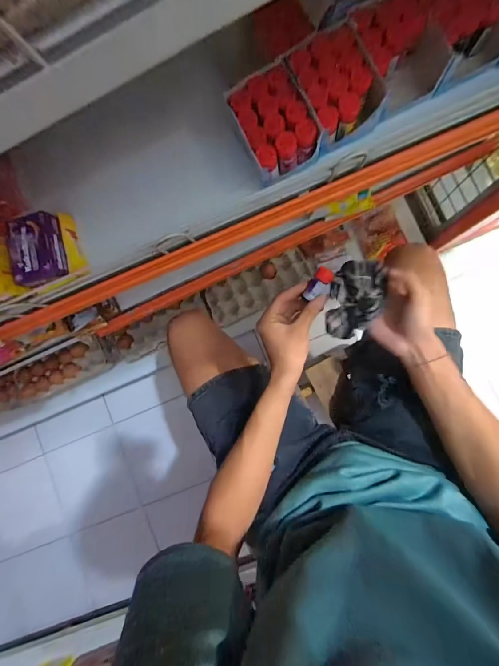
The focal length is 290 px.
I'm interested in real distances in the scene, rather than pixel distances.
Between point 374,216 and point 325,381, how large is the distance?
522mm

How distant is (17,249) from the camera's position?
0.380 metres

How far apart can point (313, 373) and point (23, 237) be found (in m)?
0.499

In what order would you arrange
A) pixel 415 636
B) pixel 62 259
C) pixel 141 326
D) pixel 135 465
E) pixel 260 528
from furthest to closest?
pixel 135 465 → pixel 141 326 → pixel 260 528 → pixel 62 259 → pixel 415 636

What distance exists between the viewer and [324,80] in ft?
1.040

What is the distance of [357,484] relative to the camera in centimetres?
37.2

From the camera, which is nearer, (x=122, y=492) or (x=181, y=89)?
(x=181, y=89)

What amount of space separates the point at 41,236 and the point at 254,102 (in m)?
0.309

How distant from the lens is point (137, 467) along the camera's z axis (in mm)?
1052

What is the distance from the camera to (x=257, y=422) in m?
0.420

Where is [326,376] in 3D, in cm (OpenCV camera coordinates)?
(14.9, 8.2, 56.5)

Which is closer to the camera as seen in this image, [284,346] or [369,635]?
[369,635]

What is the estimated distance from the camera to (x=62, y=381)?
89.7 centimetres

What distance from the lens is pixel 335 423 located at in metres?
0.572

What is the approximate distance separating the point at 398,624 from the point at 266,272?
71.1 centimetres

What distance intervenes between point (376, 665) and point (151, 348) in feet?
2.690

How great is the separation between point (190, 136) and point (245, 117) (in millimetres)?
228

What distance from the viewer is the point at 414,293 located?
39.5cm

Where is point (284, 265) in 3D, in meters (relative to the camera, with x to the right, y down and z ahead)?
(0.097, -0.187, 0.807)

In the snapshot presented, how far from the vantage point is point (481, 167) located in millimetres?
617

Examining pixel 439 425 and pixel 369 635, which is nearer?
pixel 369 635

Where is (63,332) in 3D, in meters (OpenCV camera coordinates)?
(-0.397, -0.002, 0.635)

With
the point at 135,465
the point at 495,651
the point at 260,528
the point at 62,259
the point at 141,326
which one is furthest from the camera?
the point at 135,465
